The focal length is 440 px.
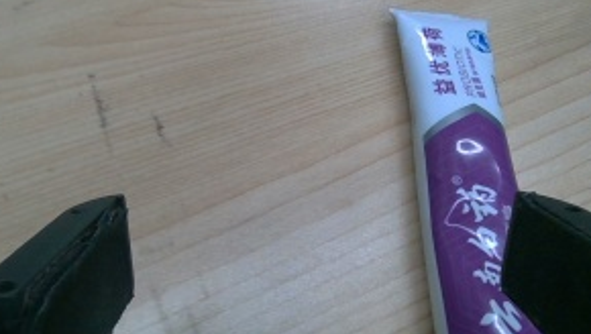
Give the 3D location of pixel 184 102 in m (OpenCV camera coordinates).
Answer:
(-0.047, -0.027, 0.187)

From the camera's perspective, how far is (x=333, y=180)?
17.3cm

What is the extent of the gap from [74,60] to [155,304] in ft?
0.386

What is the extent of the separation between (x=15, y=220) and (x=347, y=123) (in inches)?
5.30

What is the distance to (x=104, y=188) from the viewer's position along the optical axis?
0.166 metres

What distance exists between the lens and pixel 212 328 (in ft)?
0.475

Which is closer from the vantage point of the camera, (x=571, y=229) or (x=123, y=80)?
(x=571, y=229)

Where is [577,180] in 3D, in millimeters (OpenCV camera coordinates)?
(111, 5, 179)

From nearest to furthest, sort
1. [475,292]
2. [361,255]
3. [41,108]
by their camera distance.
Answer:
[475,292] < [361,255] < [41,108]

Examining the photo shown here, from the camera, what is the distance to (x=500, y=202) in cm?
14.8

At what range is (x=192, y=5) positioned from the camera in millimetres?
212

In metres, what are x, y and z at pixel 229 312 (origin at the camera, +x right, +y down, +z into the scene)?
(-0.023, 0.050, 0.147)

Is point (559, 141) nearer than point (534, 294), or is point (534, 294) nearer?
point (534, 294)

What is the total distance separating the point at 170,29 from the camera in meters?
0.205

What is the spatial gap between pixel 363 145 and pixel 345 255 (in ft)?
0.155

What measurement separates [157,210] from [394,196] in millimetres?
90

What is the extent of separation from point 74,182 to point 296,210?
0.087 m

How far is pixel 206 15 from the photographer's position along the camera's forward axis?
21.0 centimetres

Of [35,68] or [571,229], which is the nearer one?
[571,229]

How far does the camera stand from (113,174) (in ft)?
0.556

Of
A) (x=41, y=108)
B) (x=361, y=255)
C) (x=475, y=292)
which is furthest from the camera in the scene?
(x=41, y=108)

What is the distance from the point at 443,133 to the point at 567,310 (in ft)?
0.300

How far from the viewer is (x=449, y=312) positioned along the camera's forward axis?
0.134m
